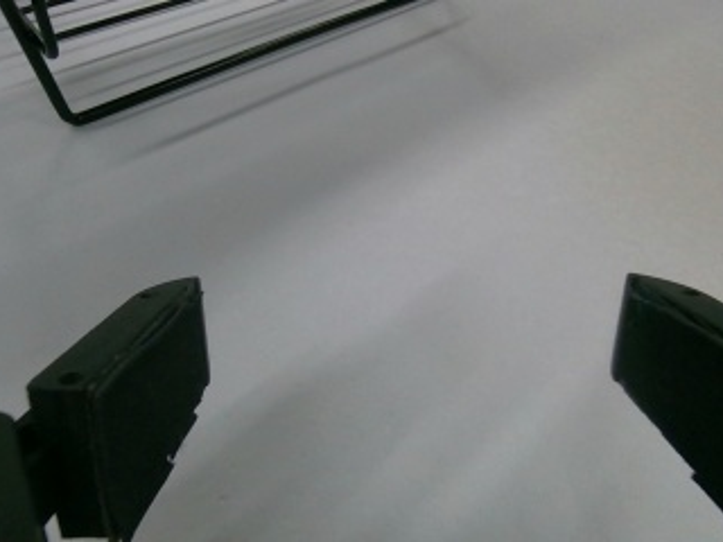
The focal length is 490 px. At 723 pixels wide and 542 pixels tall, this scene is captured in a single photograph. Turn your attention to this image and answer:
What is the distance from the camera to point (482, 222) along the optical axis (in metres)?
0.176

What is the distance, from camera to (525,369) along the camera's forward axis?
146 millimetres

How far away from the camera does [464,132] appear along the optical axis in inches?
7.91

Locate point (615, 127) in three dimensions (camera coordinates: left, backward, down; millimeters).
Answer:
(-111, -214, -63)

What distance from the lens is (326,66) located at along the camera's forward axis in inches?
8.39

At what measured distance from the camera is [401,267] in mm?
161

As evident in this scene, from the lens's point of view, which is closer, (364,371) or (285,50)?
(364,371)

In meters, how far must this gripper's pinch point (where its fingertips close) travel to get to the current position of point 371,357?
0.035

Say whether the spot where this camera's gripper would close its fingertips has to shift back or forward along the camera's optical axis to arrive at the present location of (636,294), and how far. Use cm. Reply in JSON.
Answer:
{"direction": "back", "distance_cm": 2.7}

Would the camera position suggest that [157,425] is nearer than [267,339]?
Yes

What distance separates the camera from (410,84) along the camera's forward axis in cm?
21.3

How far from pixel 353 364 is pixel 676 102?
205mm

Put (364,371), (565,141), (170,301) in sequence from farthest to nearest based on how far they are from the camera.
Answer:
(565,141), (364,371), (170,301)

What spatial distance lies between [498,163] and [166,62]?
142 mm

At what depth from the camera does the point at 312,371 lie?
0.138m

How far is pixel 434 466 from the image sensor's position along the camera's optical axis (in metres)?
0.128

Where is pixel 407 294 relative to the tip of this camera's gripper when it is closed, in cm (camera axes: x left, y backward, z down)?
(-0.5, -4.2, 0.0)

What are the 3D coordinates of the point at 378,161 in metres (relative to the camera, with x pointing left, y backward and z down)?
(-0.006, -0.186, -0.041)

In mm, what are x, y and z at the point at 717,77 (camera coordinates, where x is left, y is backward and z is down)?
(-179, -246, -97)

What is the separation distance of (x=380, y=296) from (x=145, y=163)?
9.6 cm

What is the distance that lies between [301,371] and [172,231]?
6.4 cm

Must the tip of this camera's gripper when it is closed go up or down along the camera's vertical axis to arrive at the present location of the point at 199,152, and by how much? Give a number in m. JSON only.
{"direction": "up", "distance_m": 0.051}

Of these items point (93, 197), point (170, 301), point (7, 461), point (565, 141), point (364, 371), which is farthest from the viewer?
point (565, 141)

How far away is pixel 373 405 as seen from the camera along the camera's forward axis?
0.135 meters

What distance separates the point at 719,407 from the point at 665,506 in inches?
3.06

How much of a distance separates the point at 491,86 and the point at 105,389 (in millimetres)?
206
